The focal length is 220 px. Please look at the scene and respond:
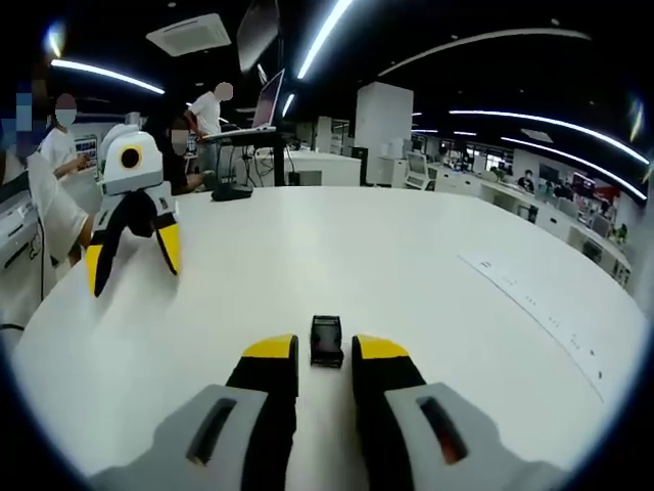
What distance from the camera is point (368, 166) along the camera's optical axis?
4546 millimetres

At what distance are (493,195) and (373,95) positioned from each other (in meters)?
3.38

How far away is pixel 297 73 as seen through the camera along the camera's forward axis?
362.4 cm

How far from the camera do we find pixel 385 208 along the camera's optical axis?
1.435ft

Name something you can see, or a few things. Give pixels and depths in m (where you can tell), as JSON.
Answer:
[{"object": "laptop", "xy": [271, 102], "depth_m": 0.683}, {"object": "small black plastic buckle", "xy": [326, 341], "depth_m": 0.125}, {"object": "long pale strip", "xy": [542, 307]}, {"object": "white table", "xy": [409, 256], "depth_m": 0.247}]

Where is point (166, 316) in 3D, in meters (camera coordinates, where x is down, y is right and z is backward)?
(0.059, -0.131, -0.134)

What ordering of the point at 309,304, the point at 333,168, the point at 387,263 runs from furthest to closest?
the point at 333,168 > the point at 387,263 > the point at 309,304

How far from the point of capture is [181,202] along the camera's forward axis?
454 millimetres

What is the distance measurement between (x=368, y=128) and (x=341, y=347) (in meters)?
4.91

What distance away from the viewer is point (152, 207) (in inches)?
6.86

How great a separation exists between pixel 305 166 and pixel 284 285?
1.95m

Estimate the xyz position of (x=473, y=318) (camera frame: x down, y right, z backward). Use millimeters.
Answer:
(64, 128, -147)

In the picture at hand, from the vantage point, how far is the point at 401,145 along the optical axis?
357.4cm

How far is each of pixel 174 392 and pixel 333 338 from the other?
10.9cm

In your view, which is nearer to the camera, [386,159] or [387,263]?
[387,263]

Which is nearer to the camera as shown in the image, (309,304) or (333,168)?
(309,304)

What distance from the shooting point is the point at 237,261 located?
22.0 centimetres

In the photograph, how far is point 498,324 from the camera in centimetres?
13.6
